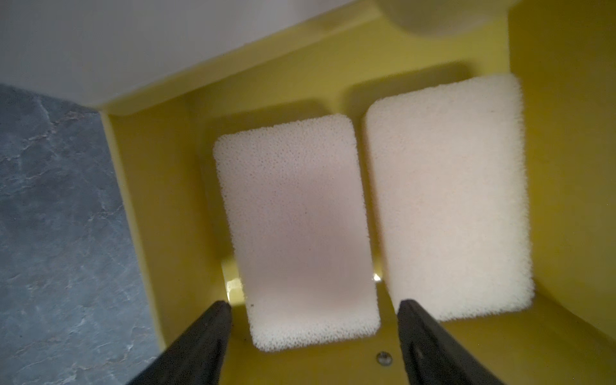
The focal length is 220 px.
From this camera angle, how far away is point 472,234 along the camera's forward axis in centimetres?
10.9

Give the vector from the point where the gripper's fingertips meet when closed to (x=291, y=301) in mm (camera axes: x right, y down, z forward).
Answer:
(-10, 4, 17)

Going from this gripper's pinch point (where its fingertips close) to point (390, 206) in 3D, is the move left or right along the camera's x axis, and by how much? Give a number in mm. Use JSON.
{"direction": "right", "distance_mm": 41}

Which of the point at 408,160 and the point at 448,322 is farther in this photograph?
the point at 448,322

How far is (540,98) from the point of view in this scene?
0.354 ft

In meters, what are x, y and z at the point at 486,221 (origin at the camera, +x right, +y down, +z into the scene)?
(0.089, 0.015, 0.107)

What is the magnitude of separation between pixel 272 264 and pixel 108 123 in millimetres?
85

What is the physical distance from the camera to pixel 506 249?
108 mm

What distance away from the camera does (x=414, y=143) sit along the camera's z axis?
10.5 centimetres

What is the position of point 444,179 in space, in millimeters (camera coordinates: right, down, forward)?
(67, -5, 107)

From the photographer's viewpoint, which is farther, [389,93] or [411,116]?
[389,93]

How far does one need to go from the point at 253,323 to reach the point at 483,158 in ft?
0.462

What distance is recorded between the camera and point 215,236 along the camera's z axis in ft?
0.461

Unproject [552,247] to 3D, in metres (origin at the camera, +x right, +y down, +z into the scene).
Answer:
(0.127, 0.028, 0.112)

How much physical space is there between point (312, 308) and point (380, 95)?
0.119m

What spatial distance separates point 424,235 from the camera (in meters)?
0.110

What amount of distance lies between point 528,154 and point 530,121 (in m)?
0.016

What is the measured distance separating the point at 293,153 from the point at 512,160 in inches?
4.17

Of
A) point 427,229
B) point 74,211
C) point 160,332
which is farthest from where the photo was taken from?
point 74,211

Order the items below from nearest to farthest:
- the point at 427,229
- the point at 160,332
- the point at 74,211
the point at 160,332 → the point at 427,229 → the point at 74,211

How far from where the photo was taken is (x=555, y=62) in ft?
0.325

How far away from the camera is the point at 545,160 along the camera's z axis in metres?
0.109

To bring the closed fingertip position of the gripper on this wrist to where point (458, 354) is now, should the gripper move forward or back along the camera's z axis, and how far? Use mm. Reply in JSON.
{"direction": "back", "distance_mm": 38}

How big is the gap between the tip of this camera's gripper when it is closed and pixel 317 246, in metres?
0.028

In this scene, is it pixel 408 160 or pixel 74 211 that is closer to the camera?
pixel 408 160

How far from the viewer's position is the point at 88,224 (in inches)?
5.82

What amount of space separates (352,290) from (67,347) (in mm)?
213
